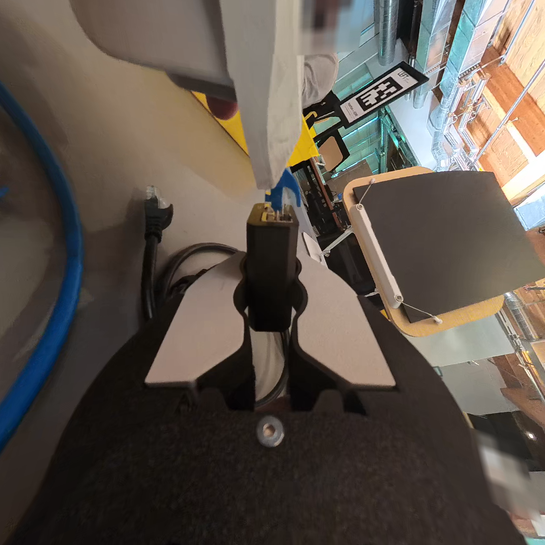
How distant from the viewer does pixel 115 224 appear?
0.122 meters

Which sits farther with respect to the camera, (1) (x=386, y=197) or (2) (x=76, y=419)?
(1) (x=386, y=197)

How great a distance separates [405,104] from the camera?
486.4 centimetres

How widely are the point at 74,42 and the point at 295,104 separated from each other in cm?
18.0

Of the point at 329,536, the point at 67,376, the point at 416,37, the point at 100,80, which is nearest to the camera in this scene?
the point at 329,536

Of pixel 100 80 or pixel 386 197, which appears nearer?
pixel 100 80

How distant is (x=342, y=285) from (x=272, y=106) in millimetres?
70

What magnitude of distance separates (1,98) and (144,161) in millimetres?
70

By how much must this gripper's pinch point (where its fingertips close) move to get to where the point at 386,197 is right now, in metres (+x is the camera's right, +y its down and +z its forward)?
(0.238, -0.147, 0.331)

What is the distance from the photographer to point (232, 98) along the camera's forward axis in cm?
9.5

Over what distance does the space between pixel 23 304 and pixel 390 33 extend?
6.811 meters

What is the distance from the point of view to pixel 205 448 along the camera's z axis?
4.6 cm

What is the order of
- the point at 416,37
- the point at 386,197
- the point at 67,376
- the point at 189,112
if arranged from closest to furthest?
the point at 67,376 → the point at 189,112 → the point at 386,197 → the point at 416,37

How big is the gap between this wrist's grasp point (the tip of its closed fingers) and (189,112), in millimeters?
217

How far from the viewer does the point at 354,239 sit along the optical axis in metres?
1.825

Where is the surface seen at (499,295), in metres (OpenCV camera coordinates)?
(0.441, 0.045, 0.444)

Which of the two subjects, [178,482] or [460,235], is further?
[460,235]

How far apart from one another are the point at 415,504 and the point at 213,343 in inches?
2.27

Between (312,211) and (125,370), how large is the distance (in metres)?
3.105

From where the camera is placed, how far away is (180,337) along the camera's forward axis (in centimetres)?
7.5

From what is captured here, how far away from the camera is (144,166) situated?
158 mm

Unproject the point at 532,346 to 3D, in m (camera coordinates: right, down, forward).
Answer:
(4.471, 1.269, 3.938)

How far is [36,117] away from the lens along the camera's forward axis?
4.20 inches

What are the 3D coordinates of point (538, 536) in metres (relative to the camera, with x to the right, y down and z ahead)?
(4.094, 4.054, 3.514)

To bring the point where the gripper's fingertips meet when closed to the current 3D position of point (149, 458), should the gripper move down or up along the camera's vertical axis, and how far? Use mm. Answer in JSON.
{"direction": "down", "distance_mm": 46}

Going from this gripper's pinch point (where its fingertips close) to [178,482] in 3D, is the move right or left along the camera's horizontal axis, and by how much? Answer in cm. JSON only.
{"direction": "left", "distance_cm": 1.7}

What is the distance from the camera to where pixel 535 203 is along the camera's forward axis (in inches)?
100.09
